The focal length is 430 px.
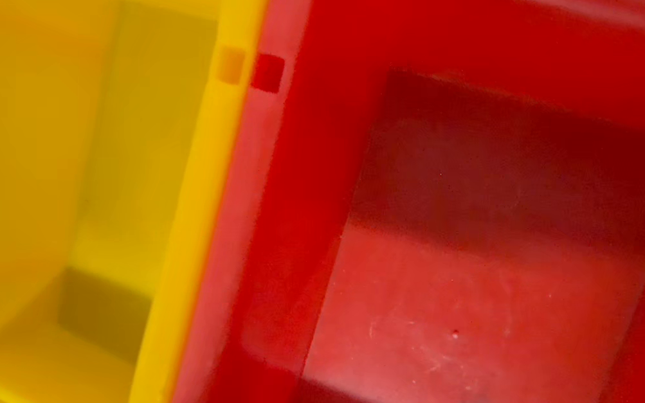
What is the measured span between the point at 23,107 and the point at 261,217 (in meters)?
0.127

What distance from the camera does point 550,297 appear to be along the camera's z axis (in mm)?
142

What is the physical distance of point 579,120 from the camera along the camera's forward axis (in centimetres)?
13.8

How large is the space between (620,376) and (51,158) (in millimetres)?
220

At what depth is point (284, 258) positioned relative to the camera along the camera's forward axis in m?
0.115

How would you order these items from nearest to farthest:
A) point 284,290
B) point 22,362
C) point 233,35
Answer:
point 233,35, point 284,290, point 22,362

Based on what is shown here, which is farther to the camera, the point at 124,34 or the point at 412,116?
the point at 124,34

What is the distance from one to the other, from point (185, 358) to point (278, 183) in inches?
1.68

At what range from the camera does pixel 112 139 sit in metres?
0.196

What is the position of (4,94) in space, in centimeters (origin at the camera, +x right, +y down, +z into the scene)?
(-11.3, -3.5, 15.9)

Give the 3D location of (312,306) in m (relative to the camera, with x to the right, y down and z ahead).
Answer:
(-0.003, 0.035, 0.153)

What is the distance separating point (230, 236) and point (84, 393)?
0.121m

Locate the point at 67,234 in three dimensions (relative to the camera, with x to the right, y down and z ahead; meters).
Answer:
(-0.116, 0.014, 0.200)

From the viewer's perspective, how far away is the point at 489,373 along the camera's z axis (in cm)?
14.8

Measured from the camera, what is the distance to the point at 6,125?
0.533ft

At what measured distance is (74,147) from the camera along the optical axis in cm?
19.0

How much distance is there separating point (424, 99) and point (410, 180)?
2.7 cm

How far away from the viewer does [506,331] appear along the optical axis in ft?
0.480

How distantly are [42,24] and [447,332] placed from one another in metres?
0.181

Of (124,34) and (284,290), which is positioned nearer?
(284,290)

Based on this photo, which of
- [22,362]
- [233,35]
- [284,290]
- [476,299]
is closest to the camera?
[233,35]

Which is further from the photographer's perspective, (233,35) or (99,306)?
(99,306)

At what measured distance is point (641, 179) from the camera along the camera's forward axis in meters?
0.133
